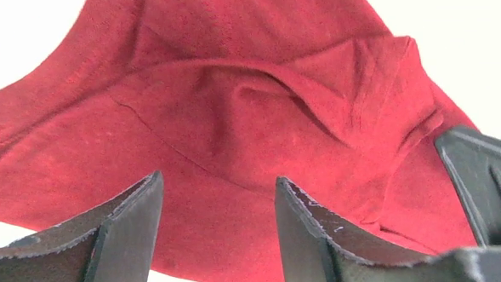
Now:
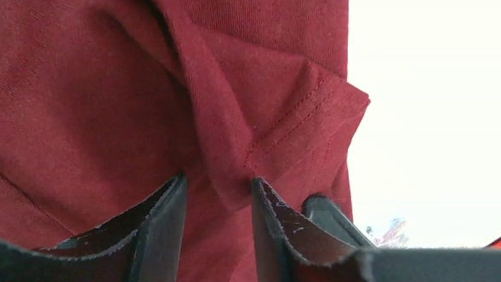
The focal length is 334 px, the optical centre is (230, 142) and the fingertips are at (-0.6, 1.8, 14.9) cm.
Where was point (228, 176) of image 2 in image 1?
[345, 129]
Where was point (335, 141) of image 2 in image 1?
[406, 73]
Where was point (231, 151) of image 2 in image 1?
[339, 114]
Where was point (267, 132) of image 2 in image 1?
[355, 93]
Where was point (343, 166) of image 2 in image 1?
[432, 85]
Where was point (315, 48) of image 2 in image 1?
[357, 29]
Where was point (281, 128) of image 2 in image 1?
[362, 86]
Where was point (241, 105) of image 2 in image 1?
[329, 87]
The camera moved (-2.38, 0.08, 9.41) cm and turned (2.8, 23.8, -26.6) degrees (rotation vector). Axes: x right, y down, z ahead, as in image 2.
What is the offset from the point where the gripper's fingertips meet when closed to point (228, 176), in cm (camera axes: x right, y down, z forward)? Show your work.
In image 1: (345, 129)
Lens distortion: small
Without the rotation = (345, 129) rotated by (-2.8, -23.8, 26.6) degrees = (197, 164)
Parallax in x = 197 - 228 = -31 px
Pixels from centre = 197 - 230 = -33 px
Depth = (focal length · move right - pixels from centre · move ahead) / parallax = (334 · (-2.38) - (-33) · 9.41) / (-31) = (-794.92 - (-310.53)) / (-31) = -484.39 / (-31) = 15.6 cm
Right of the camera = (x - centre x) · depth / focal length = (228 - 230) · 15.6 / 334 = -0.1 cm
Down from the camera = (y - centre y) · depth / focal length = (176 - 142) · 15.6 / 334 = 1.6 cm
From the fingertips = (right, down, depth) - fingertips = (-0.1, 1.6, 15.6) - (-0.6, 1.8, 14.9) = (0.5, -0.2, 0.7) cm
If I closed now, would that point be between the fingertips? maybe
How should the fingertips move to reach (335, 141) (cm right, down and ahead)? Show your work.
In image 1: (406, 73)
Lens distortion: small
Without the rotation = (406, 73) rotated by (-2.8, -23.8, 26.6) degrees = (264, 143)
Parallax in x = 264 - 335 = -71 px
Pixels from centre = 264 - 230 = 34 px
Depth = (focal length · move right - pixels from centre · move ahead) / parallax = (334 · (-2.38) - 34 · 9.41) / (-71) = (-794.92 - 319.94) / (-71) = -1114.86 / (-71) = 15.7 cm
Right of the camera = (x - centre x) · depth / focal length = (335 - 230) · 15.7 / 334 = 4.9 cm
Down from the camera = (y - centre y) · depth / focal length = (141 - 142) · 15.7 / 334 = 0.0 cm
From the fingertips = (right, down, depth) - fingertips = (4.9, 0.0, 15.7) - (-0.6, 1.8, 14.9) = (5.5, -1.8, 0.8) cm
If I closed now, would that point be between the fingertips? no
